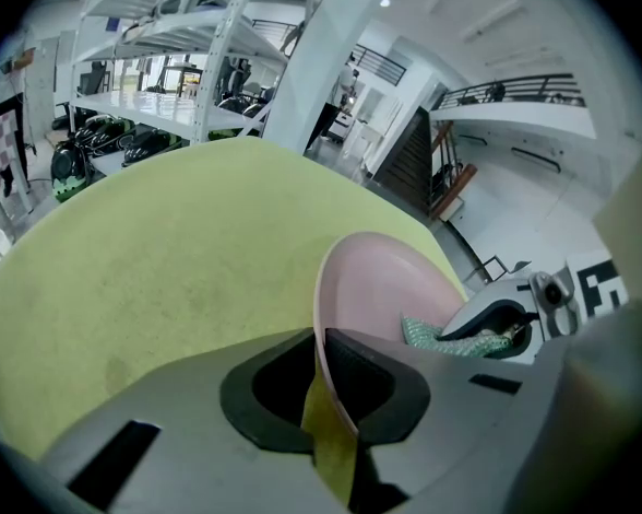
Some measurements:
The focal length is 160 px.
1. Which has the larger distance to the camera, the pink plate at pixel column 390, row 290 or pixel column 165, row 240?
The pink plate at pixel column 390, row 290
2. Which one is closer up, pixel column 450, row 218 or pixel column 264, row 140?
Pixel column 264, row 140
3. What depth does the camera see pixel column 264, row 275 at?
0.140 meters
4. Which has the lower depth value, pixel column 397, row 118 or pixel column 349, row 218?
Pixel column 349, row 218
5. Tell me the distance from the camera to pixel column 334, row 189.
0.339 meters
